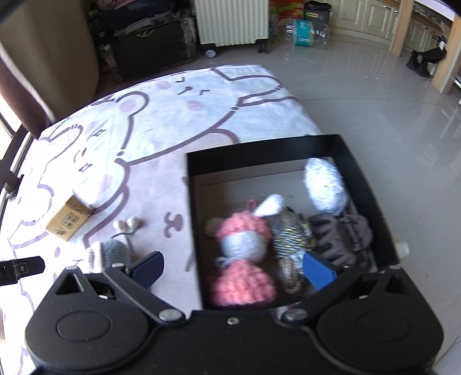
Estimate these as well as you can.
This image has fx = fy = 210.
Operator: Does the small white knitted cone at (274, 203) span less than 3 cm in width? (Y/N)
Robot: Y
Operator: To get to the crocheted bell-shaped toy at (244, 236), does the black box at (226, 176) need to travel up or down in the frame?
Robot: down
